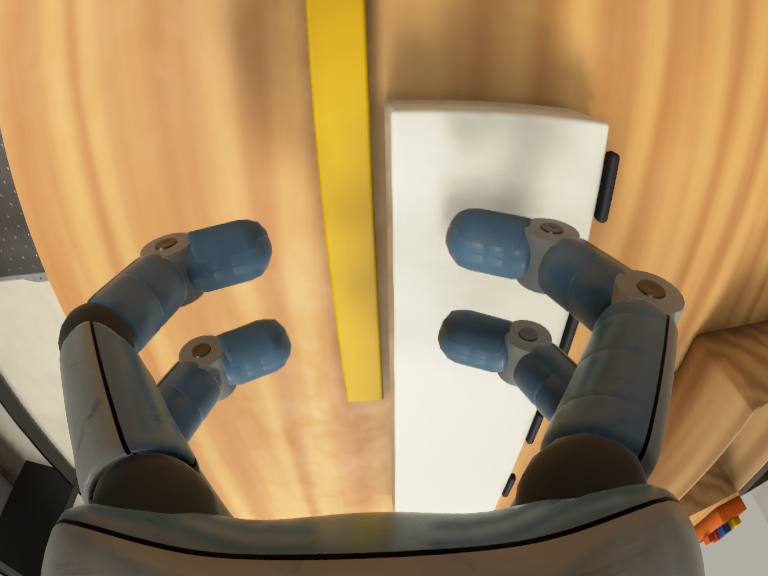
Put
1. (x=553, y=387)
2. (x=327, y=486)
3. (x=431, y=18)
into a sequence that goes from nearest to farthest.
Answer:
(x=553, y=387) < (x=431, y=18) < (x=327, y=486)

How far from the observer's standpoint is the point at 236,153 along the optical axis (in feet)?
0.551

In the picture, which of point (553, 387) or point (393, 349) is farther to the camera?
point (393, 349)

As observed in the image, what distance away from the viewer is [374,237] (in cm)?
18.7

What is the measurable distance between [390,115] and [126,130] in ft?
0.431

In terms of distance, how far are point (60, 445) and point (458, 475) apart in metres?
2.400

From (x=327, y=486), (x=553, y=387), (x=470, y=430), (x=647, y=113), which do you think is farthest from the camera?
(x=327, y=486)

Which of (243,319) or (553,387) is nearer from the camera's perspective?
(553,387)

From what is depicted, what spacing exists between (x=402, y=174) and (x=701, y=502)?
506 millimetres

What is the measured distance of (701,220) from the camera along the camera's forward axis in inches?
7.92

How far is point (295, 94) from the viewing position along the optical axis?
15.6 cm

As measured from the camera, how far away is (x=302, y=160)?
6.81 inches

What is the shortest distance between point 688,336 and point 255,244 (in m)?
0.332

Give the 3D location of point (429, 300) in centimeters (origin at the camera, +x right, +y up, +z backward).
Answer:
(2.0, -0.6, -17.4)

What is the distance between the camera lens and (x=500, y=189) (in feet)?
0.482

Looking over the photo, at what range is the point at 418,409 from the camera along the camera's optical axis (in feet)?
0.703

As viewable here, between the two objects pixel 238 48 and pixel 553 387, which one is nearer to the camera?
pixel 553 387

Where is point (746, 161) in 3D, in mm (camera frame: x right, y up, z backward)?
(245, 85, -177)

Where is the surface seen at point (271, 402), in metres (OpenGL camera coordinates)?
(-0.078, -0.080, -0.260)

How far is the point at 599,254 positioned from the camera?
87mm

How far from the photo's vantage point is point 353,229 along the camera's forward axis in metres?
0.183

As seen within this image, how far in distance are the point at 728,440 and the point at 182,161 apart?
40.6 centimetres

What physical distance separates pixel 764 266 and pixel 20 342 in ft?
6.919
